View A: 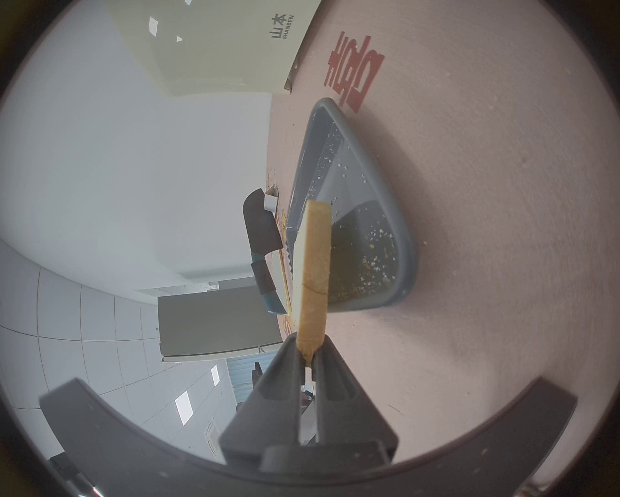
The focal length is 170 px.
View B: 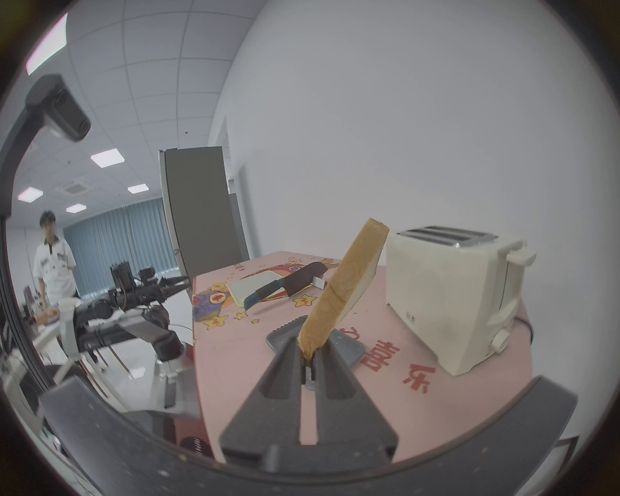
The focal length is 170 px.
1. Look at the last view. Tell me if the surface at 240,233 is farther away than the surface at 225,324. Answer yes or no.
Yes.
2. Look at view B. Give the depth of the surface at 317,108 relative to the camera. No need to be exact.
Close to 0.59 m.
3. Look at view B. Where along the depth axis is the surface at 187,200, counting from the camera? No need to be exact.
I'd say 1.05 m.
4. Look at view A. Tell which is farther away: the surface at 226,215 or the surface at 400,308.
The surface at 226,215 is deeper.
